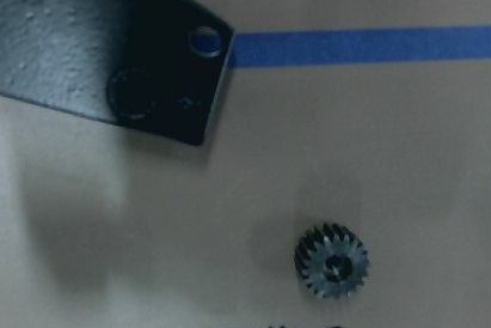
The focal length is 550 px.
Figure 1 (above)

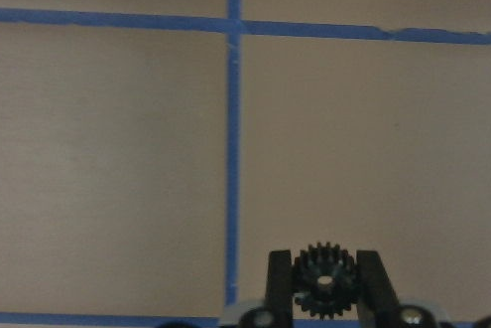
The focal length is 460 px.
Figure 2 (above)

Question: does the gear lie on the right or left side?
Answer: right

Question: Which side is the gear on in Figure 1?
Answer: right

